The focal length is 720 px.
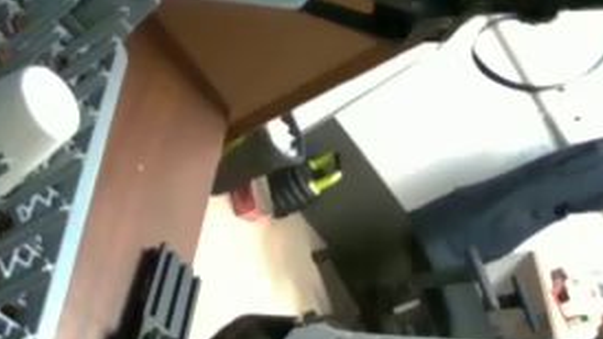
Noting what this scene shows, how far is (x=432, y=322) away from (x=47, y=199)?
2309mm

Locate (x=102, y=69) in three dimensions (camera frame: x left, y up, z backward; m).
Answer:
(0.185, 0.092, -0.648)

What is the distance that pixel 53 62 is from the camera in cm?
62.6

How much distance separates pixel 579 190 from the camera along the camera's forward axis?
8.471ft

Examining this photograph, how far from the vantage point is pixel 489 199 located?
2.594 meters

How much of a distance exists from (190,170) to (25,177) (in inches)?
11.60

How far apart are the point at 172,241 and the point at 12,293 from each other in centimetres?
27.2

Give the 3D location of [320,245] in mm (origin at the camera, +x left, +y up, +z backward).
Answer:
(-68, -304, -2880)

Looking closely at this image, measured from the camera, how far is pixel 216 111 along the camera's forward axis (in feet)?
3.025

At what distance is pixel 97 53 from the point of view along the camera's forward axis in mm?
649

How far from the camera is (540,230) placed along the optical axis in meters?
2.625

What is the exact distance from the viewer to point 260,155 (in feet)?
8.128

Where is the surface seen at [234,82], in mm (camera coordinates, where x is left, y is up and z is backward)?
(88, 112, -920)

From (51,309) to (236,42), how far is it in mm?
495

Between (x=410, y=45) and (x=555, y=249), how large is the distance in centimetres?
245.0

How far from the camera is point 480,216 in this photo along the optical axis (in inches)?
101.59

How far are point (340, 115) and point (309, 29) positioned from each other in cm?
194.3

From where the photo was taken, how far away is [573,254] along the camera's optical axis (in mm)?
2723
